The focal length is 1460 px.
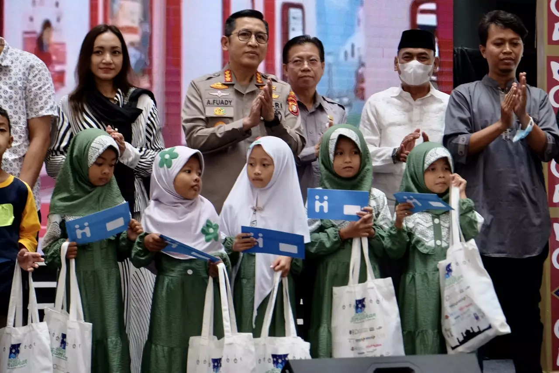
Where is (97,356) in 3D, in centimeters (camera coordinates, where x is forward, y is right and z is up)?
(679, -85, -79)

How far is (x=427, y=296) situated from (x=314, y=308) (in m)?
0.57

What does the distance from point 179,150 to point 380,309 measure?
1.24 metres

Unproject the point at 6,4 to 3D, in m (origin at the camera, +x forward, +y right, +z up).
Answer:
(10.01, -1.88, 1.25)

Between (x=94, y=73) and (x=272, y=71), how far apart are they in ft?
9.27

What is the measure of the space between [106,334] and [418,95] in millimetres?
2923

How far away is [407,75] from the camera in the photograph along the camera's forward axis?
28.8 ft

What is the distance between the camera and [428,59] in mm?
8812

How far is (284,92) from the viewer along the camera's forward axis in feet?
28.6

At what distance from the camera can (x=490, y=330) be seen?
6480 millimetres

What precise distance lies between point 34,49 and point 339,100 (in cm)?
228

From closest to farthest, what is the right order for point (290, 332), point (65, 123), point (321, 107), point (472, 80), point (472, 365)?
1. point (472, 365)
2. point (290, 332)
3. point (65, 123)
4. point (321, 107)
5. point (472, 80)

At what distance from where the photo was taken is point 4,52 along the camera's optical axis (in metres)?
7.70

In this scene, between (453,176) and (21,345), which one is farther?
(453,176)

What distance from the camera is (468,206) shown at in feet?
24.0

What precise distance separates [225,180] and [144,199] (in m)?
0.46

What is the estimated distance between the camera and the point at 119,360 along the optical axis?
6.77 metres

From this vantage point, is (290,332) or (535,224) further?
(535,224)

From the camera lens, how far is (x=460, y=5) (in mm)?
11391

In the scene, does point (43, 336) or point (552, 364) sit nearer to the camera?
point (43, 336)

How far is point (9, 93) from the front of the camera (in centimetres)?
757

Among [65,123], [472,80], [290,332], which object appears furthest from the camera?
[472,80]

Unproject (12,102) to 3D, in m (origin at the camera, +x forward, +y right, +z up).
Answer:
(7.57, -1.39, 0.43)
